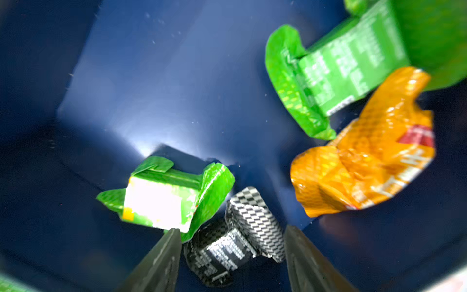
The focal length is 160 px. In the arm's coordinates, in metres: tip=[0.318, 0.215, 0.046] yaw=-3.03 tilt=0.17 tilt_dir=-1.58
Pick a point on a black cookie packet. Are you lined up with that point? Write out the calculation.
Black cookie packet: pixel (255, 217)
Spot straight below the gripper: (231, 219)
Gap right in the image ≈ 0.015 m
Gap up in the image ≈ 0.004 m
Image right, in the arm's axes = (cos(yaw), sin(yaw)) = (cos(-3.03), sin(-3.03)) = (-0.994, -0.111)
Image up, in the arm's axes = (-sin(yaw), cos(yaw)) = (0.111, -0.994)
Move = gap right × image right + gap up × image up = 0.015 × (-0.994, -0.111) + 0.004 × (0.111, -0.994) = (-0.014, -0.006) m
Target = tip + move = (0.318, 0.215) + (-0.014, -0.006) = (0.304, 0.209) m
Distance to move = √((-0.014)² + (-0.006)²) = 0.015 m
Lined up (within 0.02 m)? 0.015 < 0.02, so yes
